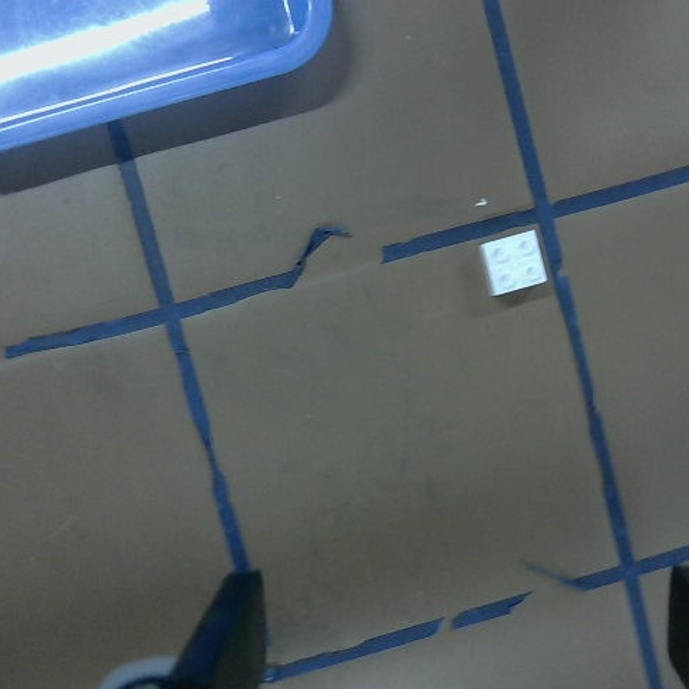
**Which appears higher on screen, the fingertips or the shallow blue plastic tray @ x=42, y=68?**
The shallow blue plastic tray @ x=42, y=68 is higher in the image.

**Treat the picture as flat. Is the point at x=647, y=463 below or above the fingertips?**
The point at x=647, y=463 appears above the fingertips in the picture.

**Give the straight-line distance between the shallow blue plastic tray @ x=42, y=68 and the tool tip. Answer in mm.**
I'd put it at 399 mm.

